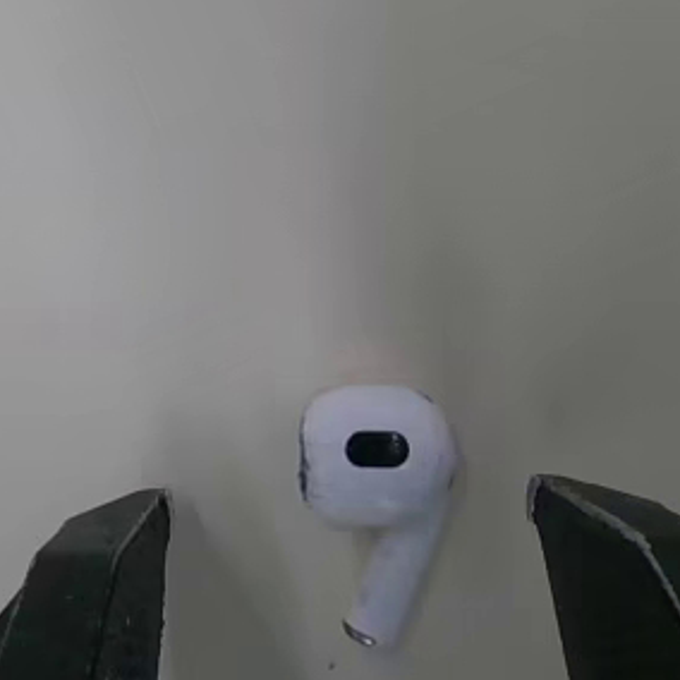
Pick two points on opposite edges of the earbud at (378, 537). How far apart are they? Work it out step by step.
Real span ≈ 3.0 cm
Opposite edges: (378, 386), (378, 645)
Span in pixels = 645 - 386 = 259 px
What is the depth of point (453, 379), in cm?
10.1
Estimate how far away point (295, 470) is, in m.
0.102
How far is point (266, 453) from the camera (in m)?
0.103
